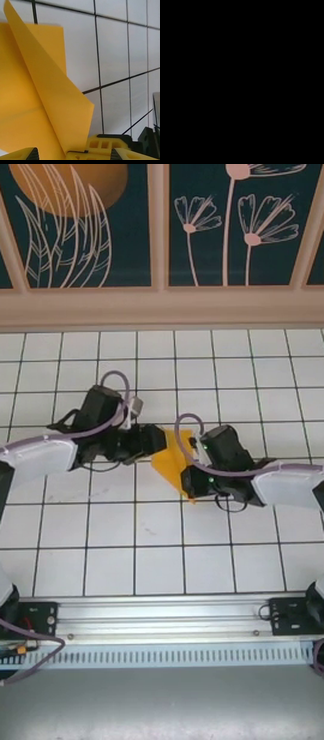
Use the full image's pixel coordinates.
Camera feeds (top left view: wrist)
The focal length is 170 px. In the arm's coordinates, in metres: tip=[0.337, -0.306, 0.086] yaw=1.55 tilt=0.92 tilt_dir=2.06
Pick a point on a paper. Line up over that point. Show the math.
Paper: pixel (14, 86)
Spot straight below the gripper: (8, 131)
Error right in the image ≈ 0.006 m
Error up in the image ≈ 0.039 m
Image right, in the arm's axes = (cos(yaw), sin(yaw)) = (cos(1.55), sin(1.55)) = (0.021, 1.000)
Image up, in the arm's axes = (-sin(yaw), cos(yaw)) = (-1.000, 0.021)
Move = error right * image right + error up * image up = 0.006 * (0.021, 1.000) + 0.039 * (-1.000, 0.021) = (-0.039, 0.007) m
New position = tip + move = (0.337, -0.306) + (-0.039, 0.007) = (0.298, -0.299) m
Distance to move = sqrt((-0.039)^2 + 0.007^2) = 0.040 m
Lined up before the move (within 0.02 m)? 0.040 >= 0.02, so no
